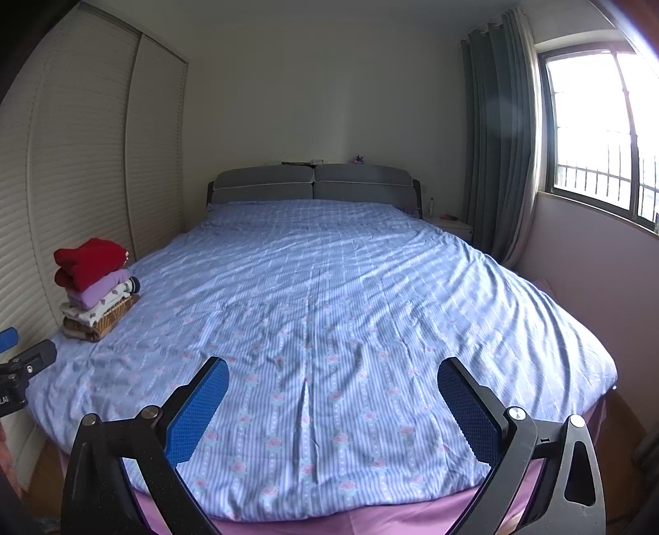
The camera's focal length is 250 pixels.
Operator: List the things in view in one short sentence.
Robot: There is a bed with blue striped bedding and a grey headboard, a stack of folded cloths, a louvered wardrobe, a curtain, a window and a black gripper with blue pads.
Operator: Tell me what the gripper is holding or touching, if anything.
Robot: Nothing is held
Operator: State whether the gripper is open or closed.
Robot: Open
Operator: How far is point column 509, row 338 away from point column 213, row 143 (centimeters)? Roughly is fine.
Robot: About 270 cm.
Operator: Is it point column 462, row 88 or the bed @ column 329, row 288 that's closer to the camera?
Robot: The bed @ column 329, row 288.
